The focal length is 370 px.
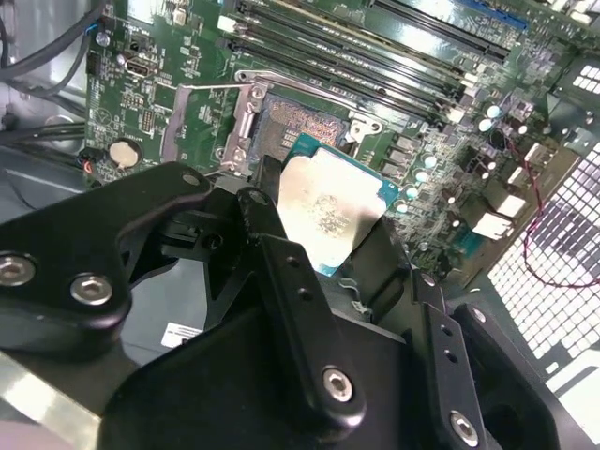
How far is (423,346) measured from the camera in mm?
86

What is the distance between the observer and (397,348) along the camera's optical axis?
0.293 ft

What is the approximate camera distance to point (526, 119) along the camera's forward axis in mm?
250

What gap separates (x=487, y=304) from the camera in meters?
0.263

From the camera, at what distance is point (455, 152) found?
265mm

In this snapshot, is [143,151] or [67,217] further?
[143,151]

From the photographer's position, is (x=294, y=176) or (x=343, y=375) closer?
(x=343, y=375)

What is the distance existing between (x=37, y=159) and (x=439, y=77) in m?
0.306

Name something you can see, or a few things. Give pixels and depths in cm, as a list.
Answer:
- cpu [328,211]: 14.5 cm

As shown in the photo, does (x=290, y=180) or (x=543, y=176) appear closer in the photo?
(x=290, y=180)

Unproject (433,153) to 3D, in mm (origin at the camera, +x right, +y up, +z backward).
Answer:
(97, 50, -266)

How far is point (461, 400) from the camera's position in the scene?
0.073m

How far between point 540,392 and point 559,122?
8.59 inches

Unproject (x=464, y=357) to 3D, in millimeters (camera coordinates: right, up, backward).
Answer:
(39, -32, -87)

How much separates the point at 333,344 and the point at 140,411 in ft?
0.110

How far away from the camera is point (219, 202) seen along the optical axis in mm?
112

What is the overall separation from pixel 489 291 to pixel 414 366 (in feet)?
0.714

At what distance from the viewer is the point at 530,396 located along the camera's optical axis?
3.47 inches
